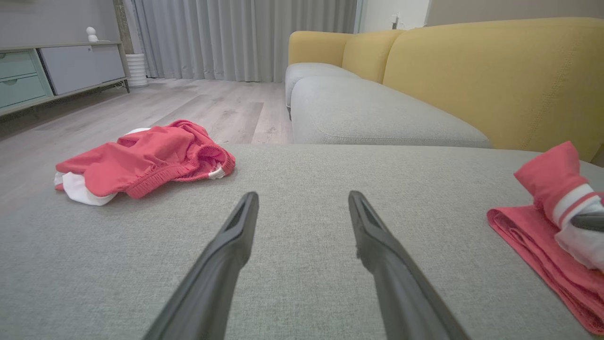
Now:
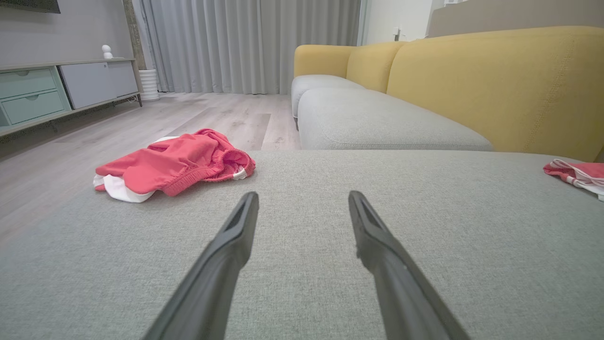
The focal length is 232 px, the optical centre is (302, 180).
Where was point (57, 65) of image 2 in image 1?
[37, 48]
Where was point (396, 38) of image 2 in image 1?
[394, 26]
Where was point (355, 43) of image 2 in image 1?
[351, 30]
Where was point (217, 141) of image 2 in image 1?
[193, 135]
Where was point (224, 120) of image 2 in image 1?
[215, 108]
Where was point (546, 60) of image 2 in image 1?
[550, 53]
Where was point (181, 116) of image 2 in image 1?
[170, 104]
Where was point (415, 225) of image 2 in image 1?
[410, 236]
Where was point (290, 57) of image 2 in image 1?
[285, 43]
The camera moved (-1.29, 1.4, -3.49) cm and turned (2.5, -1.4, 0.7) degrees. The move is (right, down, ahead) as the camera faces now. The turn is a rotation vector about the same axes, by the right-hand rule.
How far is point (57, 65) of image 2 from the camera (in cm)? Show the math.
In image 1: (37, 48)
Lens distortion: too large to triangulate
Depth by eye ≈ 152.5 cm
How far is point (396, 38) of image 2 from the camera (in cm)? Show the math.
In image 1: (394, 26)
Lens distortion: small
Without the rotation = (394, 26) rotated by (-2.5, 1.4, -0.7) degrees = (396, 38)
Disparity in x = 396 - 396 = 0 px, too small to triangulate
Depth by eye ≈ 212.8 cm
